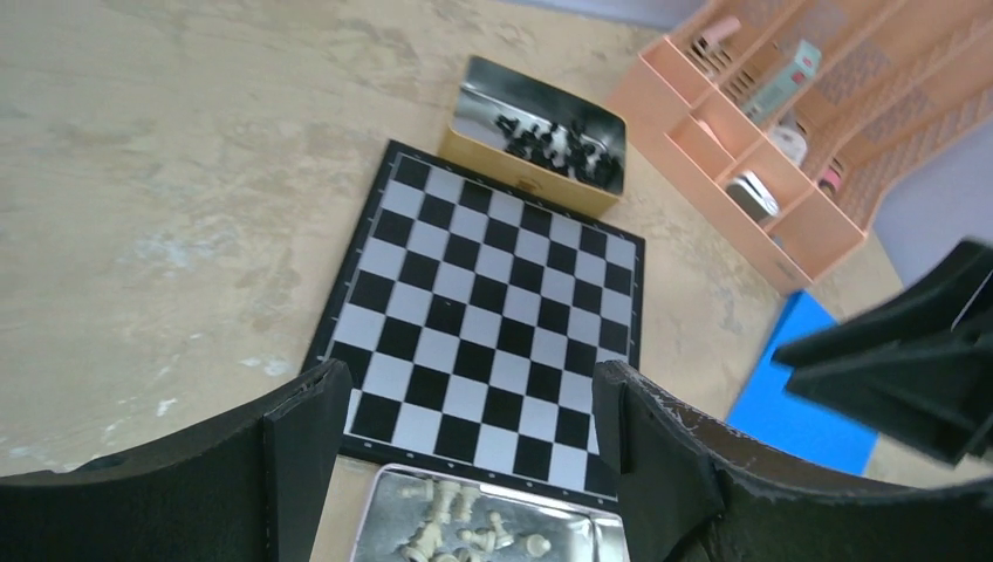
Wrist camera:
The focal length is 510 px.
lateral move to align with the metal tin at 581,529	7.0 centimeters to the right.
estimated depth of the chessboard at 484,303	43.8 centimeters.
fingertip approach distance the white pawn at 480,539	3.0 centimeters.
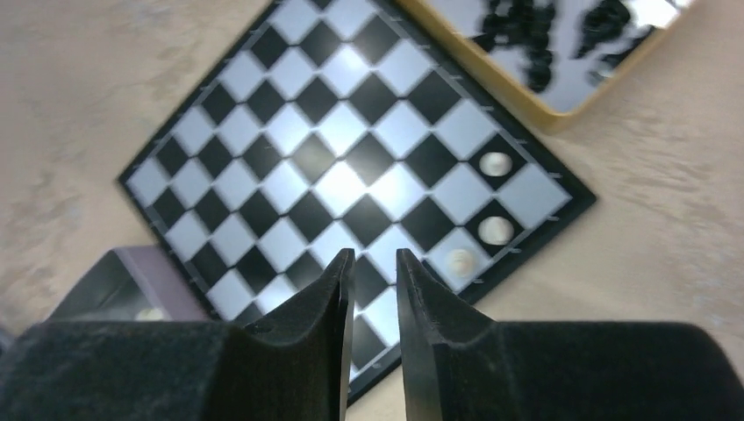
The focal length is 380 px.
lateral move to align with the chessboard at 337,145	3.0 centimeters to the left.
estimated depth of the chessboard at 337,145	28.7 centimeters.
